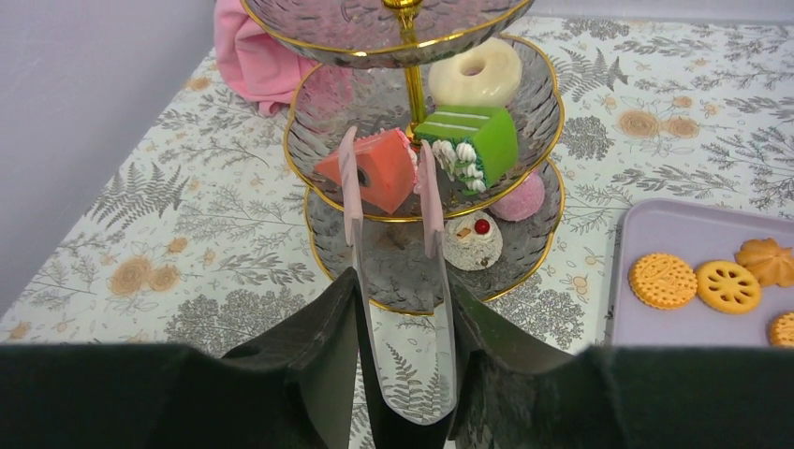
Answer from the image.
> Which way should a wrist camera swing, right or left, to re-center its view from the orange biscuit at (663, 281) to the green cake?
left
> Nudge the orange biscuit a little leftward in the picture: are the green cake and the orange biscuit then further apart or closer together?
closer together
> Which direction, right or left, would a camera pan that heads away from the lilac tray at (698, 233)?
left
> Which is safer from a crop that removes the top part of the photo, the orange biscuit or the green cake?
the orange biscuit
